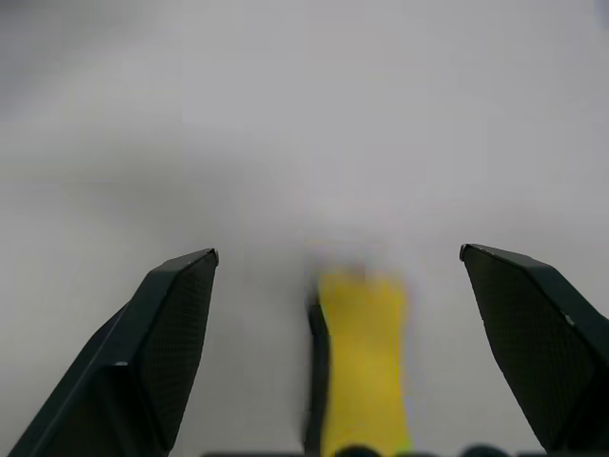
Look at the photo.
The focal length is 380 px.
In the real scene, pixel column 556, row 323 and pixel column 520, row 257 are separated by 2.2 cm, point to point.
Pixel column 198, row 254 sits 10.0 cm from the camera.
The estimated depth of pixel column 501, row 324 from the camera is 8.6 cm.
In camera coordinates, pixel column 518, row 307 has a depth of 7.7 cm.
